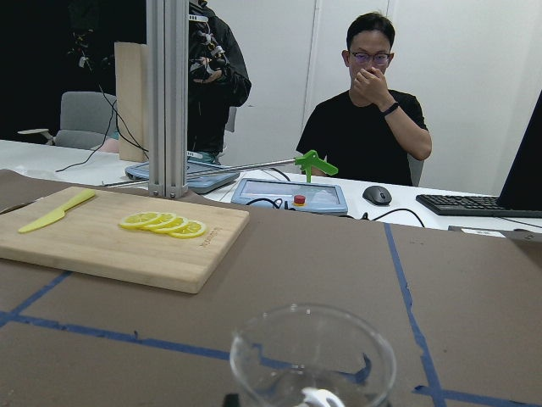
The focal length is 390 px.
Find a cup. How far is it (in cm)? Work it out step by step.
Location: (300, 355)
Opposite edges: (230, 355), (393, 355)
Size in the image = 393 - 230 = 163 px
Actual size ≈ 14.9 cm
Distance = focal length · actual size / size in the image = 390 · 14.9 / 163 = 35.7 cm
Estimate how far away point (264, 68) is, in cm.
250.6
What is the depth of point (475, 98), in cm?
239.6
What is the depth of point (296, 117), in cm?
256.6
